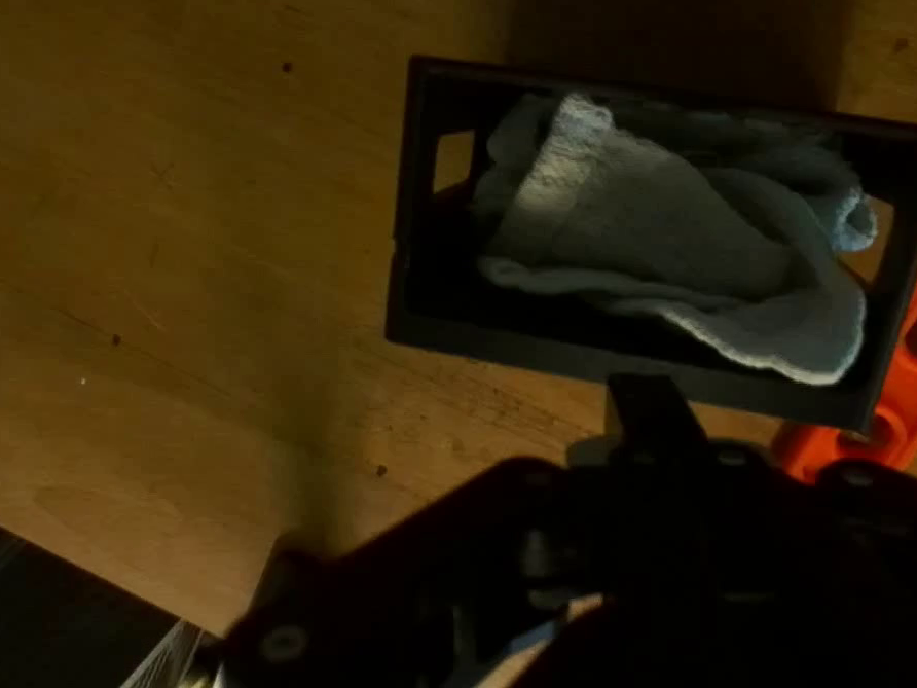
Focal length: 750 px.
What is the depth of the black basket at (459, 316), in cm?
19.3
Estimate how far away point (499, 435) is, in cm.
36.8
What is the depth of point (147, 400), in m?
0.401
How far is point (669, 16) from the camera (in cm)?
29.9
